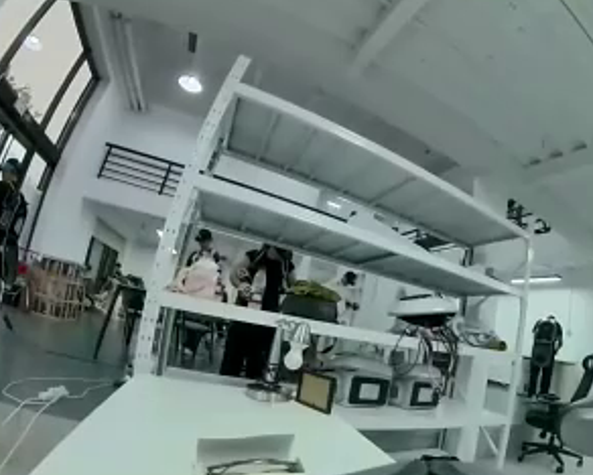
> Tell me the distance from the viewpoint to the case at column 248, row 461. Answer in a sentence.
The camera depth at the case at column 248, row 461 is 1.4 ft.
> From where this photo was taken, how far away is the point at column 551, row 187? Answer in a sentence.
The picture puts the point at column 551, row 187 at a depth of 8.4 ft.
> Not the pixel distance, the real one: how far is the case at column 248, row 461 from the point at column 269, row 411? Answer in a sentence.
Going straight from the case at column 248, row 461 to the point at column 269, row 411 covers 1.3 ft.
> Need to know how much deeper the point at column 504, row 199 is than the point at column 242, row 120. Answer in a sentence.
From the camera, the point at column 504, row 199 is more distant than the point at column 242, row 120 by 3.1 ft.
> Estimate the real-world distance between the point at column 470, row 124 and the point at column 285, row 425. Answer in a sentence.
The point at column 470, row 124 and the point at column 285, row 425 sit about 8.7 ft from each other.
